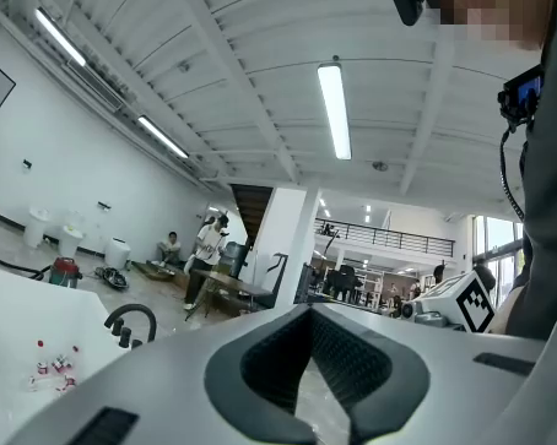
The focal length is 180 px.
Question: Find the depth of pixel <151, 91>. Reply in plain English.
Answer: Seen from the camera, pixel <151, 91> lies at a depth of 230 centimeters.

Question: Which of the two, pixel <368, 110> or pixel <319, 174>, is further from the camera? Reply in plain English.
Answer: Measured from the camera, the farther of pixel <368, 110> and pixel <319, 174> is pixel <319, 174>.

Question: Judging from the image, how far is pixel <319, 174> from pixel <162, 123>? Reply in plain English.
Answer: Measured point to point, pixel <319, 174> and pixel <162, 123> are 326 centimeters apart.

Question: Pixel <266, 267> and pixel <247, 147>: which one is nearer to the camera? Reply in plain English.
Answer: Of pixel <266, 267> and pixel <247, 147>, the one in front from the camera's view is pixel <247, 147>.

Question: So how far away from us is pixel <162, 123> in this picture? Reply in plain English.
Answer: From where the picture was taken, pixel <162, 123> is about 313 centimeters away.

